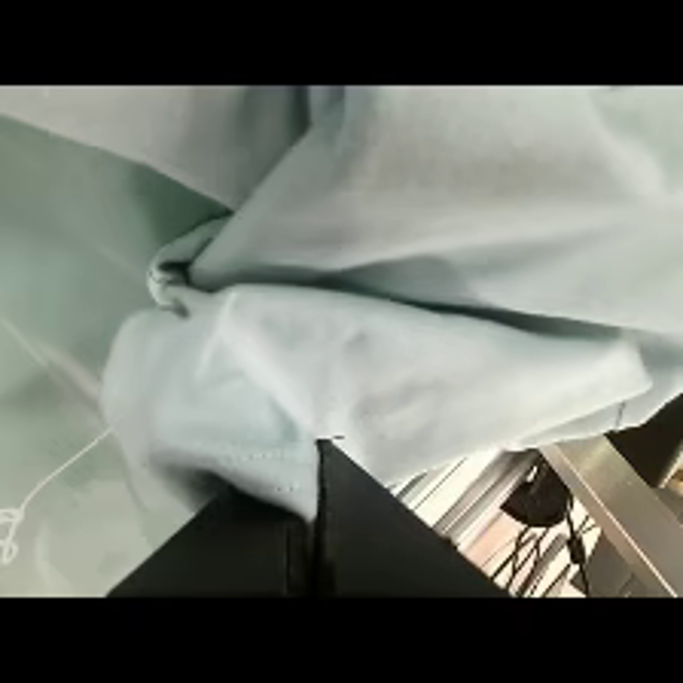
1. Determine whether the point at [22, 437] is located at a distance greater than 10cm from the camera. (yes/no)
yes
2. camera to the point at [120, 464] distance pls
(in centimetres) Leave out the unit.
21.9
3. Looking at this photo, is the point at [50, 404] or the point at [114, 507] farther from where the picture was taken?
point at [114, 507]
4. Is the separation between the point at [135, 538] and the camera under 30cm? (yes/no)
yes
5. Determine whether the point at [483, 507] is located at a distance greater than 80cm from the camera. (yes/no)
no
